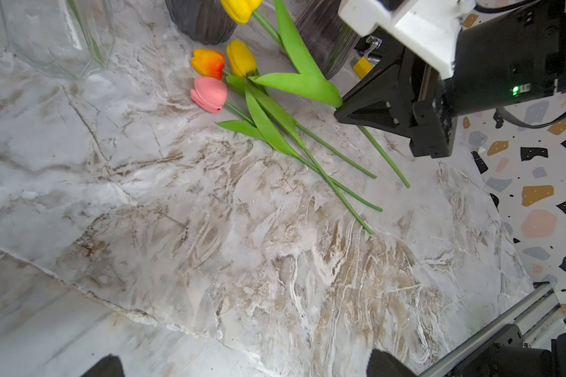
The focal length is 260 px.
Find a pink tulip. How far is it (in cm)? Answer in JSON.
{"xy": [208, 93], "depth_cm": 30.3}
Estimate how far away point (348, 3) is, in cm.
16.4
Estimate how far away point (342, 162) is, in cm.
40.6
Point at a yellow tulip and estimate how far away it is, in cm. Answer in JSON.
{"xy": [241, 58], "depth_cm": 31.9}
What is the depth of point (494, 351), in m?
0.398
